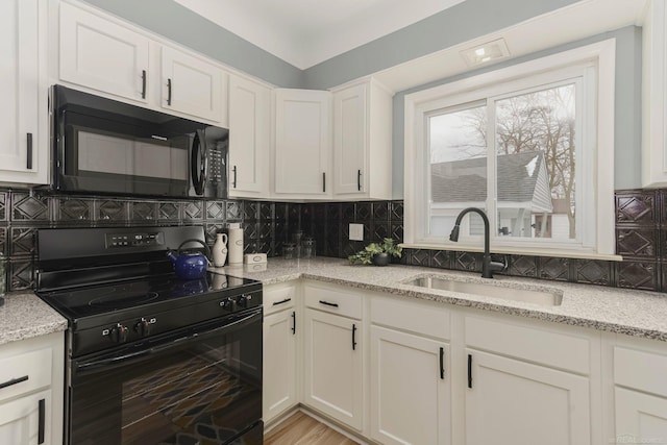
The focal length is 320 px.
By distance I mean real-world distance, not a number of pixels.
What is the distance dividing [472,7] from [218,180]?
68.5 inches

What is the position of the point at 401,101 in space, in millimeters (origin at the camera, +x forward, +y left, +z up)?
(2387, -511, 904)

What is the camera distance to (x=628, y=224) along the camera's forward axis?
1587mm

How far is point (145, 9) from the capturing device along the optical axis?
1804 millimetres

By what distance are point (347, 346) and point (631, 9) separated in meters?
2.14

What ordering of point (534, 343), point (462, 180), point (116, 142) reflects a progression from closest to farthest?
point (534, 343) → point (116, 142) → point (462, 180)

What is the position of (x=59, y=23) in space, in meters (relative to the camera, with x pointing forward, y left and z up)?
(1.40, 1.20, 0.87)

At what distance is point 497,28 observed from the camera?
1704mm

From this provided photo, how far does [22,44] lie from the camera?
1291 mm

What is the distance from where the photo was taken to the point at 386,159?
2361 mm

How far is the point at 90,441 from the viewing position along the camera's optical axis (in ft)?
3.58

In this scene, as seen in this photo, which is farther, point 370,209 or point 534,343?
point 370,209

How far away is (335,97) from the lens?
2363 millimetres

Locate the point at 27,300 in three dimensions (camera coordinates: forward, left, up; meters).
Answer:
(1.34, 1.29, -0.33)

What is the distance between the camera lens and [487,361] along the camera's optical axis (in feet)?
4.41

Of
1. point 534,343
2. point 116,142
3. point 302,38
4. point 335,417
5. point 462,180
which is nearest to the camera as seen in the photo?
point 534,343

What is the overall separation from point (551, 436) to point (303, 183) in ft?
6.28

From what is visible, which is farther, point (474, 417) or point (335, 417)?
point (335, 417)

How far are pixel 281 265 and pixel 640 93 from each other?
2235 mm

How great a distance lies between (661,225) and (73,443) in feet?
8.39

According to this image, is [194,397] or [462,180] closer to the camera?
[194,397]

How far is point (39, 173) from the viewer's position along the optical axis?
1.34m

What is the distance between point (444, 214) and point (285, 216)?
4.38 ft
